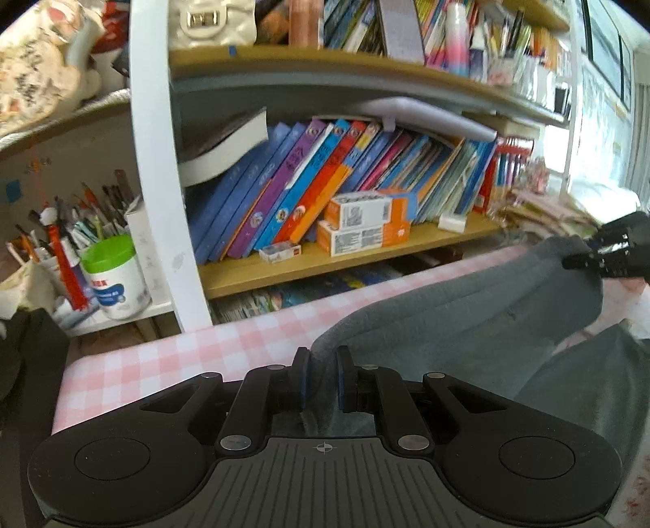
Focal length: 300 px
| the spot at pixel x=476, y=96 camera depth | 0.473 m |
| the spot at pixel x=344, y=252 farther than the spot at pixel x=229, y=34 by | 0.217 m |
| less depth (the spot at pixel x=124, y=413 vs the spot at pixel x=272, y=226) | the spot at pixel x=124, y=413 |
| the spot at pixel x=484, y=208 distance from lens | 0.624 m |
